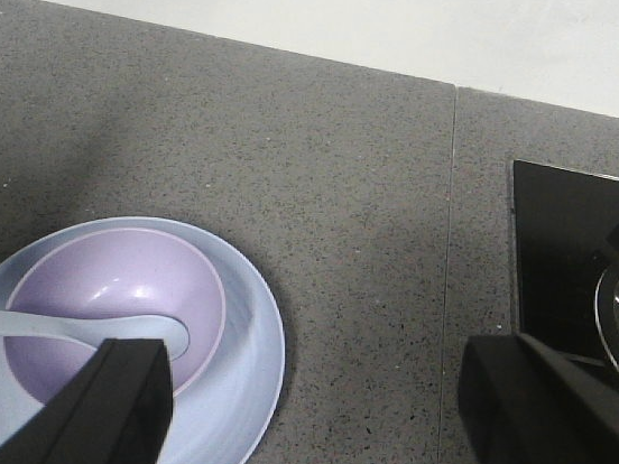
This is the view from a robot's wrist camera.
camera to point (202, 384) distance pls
0.382 metres
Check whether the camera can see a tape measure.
No
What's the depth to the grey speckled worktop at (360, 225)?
0.488 metres
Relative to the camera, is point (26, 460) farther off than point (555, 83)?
No
